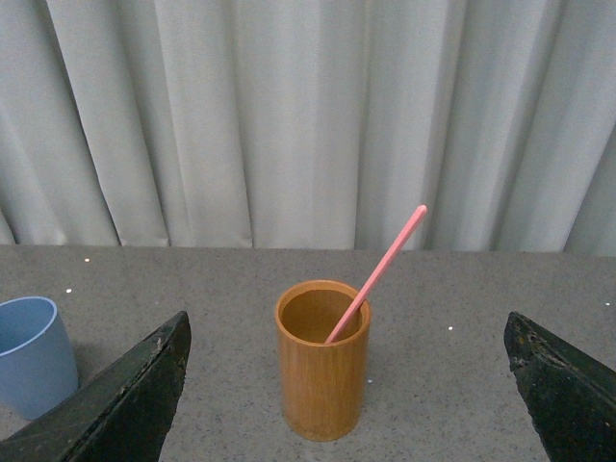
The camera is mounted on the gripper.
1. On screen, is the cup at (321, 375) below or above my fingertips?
below
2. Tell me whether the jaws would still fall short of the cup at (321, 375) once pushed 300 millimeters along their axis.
nope
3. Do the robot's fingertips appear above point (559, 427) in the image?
yep
